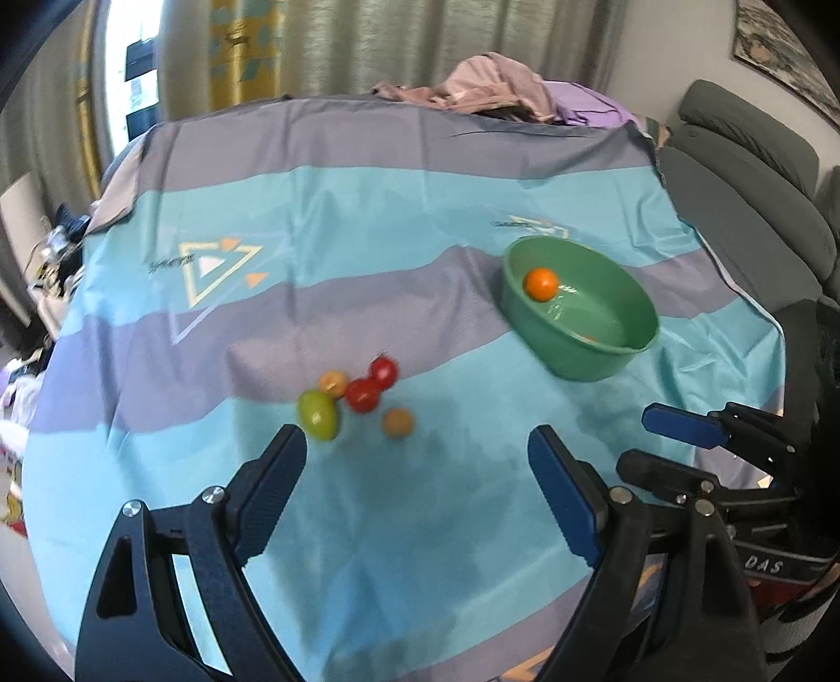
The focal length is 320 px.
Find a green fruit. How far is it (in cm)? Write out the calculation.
Location: (317, 414)
Endpoints: (311, 389), (326, 442)
Apparent size = sqrt((326 - 311)**2 + (442 - 389)**2) = 55 px
True size ~ 4.4 cm
Distance from the camera = focal length * true size / apparent size = 320 * 4.4 / 55 = 25.6 cm
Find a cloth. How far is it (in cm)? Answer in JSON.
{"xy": [367, 236], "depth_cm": 45.5}
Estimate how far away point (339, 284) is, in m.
0.37
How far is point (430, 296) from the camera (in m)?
0.35
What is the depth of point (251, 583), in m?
0.14
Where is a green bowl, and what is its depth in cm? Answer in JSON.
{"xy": [577, 361], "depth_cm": 28.8}
